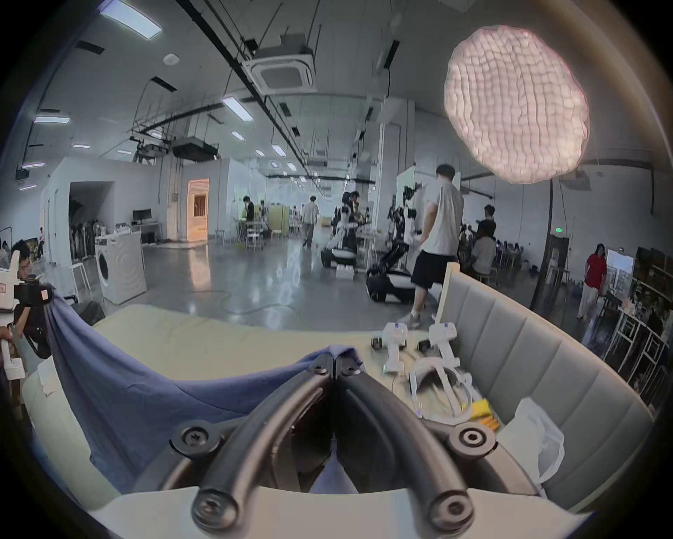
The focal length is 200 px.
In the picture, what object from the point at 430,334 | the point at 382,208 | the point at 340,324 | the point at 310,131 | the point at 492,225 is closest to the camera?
the point at 430,334

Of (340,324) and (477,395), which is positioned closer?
(477,395)

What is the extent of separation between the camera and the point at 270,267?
3711mm

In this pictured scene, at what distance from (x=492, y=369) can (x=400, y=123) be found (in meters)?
6.537

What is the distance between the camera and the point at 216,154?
17.859 feet

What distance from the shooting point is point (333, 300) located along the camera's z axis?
8.286ft

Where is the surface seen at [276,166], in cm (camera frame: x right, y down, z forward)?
(-225.5, -387.9, 663.3)

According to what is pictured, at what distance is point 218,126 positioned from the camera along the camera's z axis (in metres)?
4.853

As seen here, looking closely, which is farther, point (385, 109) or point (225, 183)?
point (225, 183)

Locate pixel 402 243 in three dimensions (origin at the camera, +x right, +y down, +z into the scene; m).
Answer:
(0.847, -0.340, 2.459)

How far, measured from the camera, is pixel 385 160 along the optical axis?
517.1 centimetres

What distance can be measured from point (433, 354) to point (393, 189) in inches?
213.88

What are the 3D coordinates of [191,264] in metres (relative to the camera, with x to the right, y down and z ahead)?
(-3.013, -0.113, 3.439)

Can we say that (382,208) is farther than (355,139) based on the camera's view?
No

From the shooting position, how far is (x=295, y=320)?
194.9 centimetres

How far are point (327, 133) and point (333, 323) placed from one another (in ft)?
23.043

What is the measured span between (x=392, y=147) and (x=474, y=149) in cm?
520.9

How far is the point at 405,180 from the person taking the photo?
3.531 m

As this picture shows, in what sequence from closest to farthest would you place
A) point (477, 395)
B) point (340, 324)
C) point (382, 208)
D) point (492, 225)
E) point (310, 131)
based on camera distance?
point (477, 395) → point (340, 324) → point (492, 225) → point (382, 208) → point (310, 131)

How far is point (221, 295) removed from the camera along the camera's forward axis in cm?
228.5

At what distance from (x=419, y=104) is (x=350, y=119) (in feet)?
7.790

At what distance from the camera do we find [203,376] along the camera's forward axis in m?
0.556

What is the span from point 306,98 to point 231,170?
344.7 centimetres
